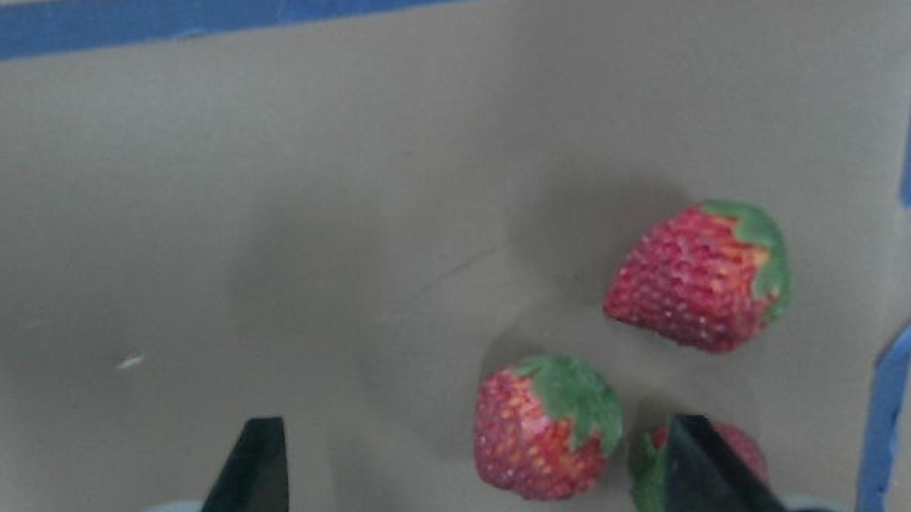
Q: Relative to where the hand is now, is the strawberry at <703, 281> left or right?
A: right
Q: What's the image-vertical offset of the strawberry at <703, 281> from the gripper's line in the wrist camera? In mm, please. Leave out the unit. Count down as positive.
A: -39
